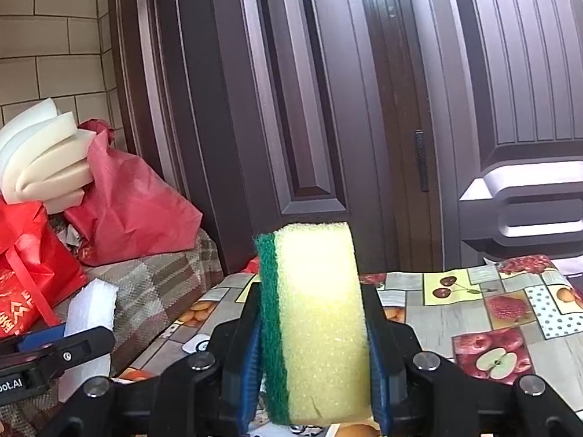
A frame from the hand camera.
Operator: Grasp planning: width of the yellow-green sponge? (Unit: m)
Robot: Roughly 0.025 metres
